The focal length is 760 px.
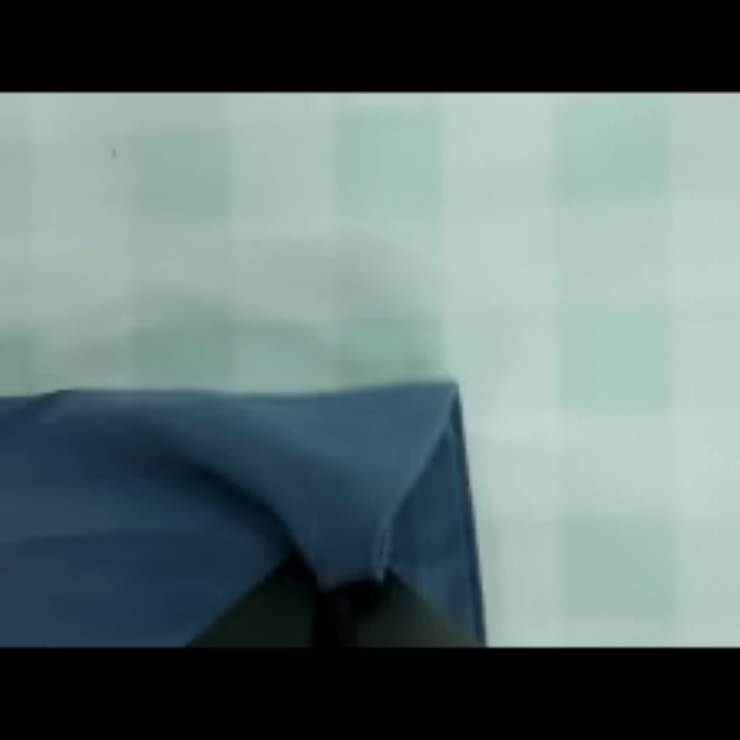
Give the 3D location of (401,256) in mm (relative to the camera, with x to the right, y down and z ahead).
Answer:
(30, -59, 285)

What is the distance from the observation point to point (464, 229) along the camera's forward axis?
0.928 ft

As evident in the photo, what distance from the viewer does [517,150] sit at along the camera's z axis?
0.281 meters

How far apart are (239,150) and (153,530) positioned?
15.1cm

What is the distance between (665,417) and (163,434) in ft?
0.608

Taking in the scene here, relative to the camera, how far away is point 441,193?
0.932 feet

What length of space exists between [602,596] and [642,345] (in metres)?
0.092

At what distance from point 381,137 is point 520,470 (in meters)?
0.136

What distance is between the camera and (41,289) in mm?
301

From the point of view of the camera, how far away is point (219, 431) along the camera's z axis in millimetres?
284

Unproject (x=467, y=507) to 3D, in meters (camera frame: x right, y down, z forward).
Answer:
(0.054, 0.035, 0.280)

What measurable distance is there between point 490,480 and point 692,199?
0.125m

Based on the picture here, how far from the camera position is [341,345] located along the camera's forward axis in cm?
28.7

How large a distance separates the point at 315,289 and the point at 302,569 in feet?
0.477

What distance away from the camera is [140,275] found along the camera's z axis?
0.297 meters

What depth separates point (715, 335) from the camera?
27.3cm

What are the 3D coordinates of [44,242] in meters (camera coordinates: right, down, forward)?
(-0.110, -0.067, 0.301)

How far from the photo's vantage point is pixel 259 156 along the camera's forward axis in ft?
0.959
